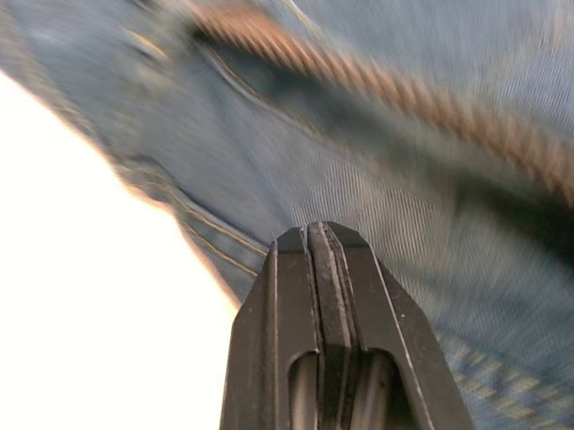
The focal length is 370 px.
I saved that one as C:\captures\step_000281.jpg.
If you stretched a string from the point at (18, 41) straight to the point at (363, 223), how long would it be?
The distance is about 8.4 inches.
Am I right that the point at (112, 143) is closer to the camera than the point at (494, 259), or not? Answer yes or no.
no
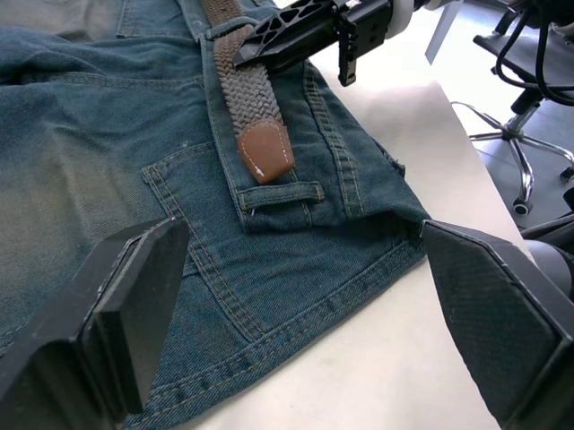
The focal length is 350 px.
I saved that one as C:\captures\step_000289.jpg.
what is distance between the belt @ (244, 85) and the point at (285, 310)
Looks like 6.5 inches.
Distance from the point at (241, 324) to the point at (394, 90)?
Roughly 11.5 inches in a straight line.
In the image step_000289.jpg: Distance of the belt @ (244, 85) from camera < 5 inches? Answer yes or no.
no
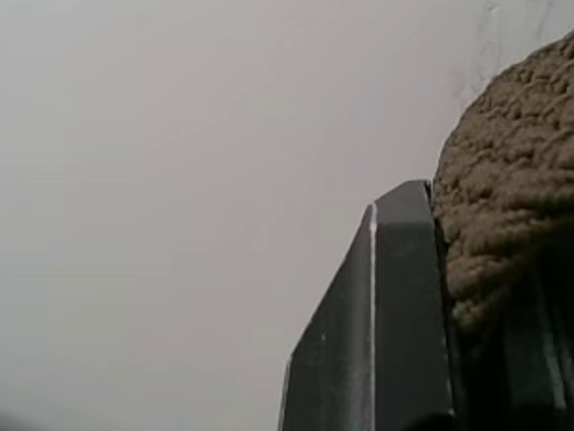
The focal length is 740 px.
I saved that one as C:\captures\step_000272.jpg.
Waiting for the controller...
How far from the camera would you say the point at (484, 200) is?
Approximately 2.6 inches.
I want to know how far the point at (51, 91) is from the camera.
The point at (51, 91) sits about 32.7 inches away.
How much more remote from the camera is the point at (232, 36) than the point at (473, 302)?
That's about 27.0 inches.
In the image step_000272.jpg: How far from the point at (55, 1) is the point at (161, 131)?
Estimated: 6.7 inches.
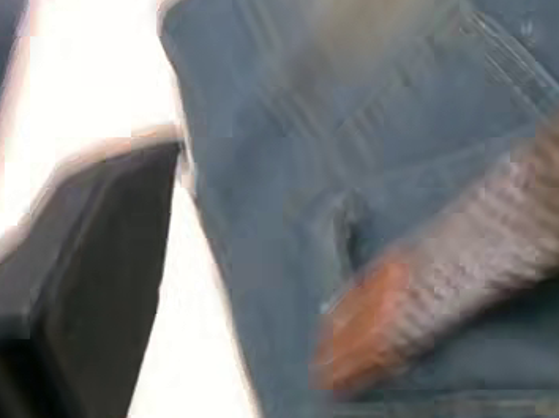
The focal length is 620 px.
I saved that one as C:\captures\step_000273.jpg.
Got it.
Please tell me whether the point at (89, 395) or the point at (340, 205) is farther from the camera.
The point at (340, 205) sits farther back.
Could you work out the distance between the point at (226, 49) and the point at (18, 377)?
Straight line: 9.8 inches.
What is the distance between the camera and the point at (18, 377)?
2.5 inches, roughly.
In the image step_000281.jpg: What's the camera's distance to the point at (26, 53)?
It's 7.7 inches away.
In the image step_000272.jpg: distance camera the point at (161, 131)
Approximately 31.9 inches.
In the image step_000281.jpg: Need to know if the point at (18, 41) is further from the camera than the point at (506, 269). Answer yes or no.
yes
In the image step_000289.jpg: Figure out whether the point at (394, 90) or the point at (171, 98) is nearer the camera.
The point at (171, 98) sits closer.
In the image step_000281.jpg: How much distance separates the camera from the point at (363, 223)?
Looks like 4.2 inches.
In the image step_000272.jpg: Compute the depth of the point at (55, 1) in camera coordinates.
I'd estimate 31.0 inches.
